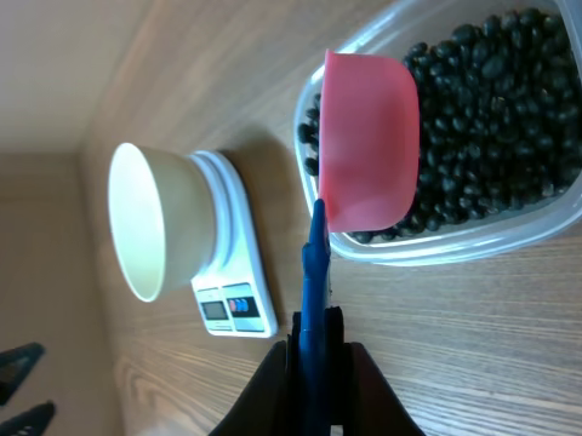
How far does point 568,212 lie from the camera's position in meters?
0.135

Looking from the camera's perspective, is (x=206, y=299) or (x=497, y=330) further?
(x=206, y=299)

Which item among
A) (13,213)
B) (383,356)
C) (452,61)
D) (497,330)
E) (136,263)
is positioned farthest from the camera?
(13,213)

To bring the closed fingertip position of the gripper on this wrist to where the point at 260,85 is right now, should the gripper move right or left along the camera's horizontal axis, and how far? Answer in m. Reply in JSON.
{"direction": "left", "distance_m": 0.037}

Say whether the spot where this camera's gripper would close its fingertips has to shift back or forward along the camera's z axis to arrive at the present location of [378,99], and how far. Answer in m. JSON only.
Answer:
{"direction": "forward", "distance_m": 0.042}

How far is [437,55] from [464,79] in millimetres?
19

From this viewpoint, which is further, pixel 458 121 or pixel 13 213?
pixel 13 213

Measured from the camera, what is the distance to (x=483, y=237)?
16.2cm

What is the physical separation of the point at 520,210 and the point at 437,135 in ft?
0.182

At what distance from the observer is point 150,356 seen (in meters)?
0.793

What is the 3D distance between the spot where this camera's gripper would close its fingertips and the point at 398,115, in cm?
8.8

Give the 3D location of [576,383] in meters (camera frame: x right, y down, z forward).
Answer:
(0.154, 0.090, 0.199)

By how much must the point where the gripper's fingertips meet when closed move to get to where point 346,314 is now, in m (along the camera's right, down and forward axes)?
(0.041, 0.048, 0.242)

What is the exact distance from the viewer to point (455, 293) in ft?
0.824

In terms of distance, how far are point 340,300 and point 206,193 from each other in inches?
6.88

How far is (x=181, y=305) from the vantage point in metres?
0.631

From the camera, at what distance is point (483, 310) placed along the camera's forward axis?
9.33 inches

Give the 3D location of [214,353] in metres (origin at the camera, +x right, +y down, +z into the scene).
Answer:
(-0.106, 0.189, 0.560)

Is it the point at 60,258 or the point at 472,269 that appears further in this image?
the point at 60,258

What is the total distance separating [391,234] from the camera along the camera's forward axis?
20.7 cm

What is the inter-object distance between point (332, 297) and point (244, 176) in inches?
6.75

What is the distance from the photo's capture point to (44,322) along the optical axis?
1.010 metres

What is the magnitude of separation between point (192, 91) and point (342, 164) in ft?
1.390

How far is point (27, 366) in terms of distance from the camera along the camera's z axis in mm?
431

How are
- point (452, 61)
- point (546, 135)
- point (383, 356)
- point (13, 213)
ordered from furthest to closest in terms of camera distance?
point (13, 213) > point (383, 356) > point (452, 61) > point (546, 135)

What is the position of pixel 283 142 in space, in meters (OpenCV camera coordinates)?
(-0.007, -0.072, 0.375)

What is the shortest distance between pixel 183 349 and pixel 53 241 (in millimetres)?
615
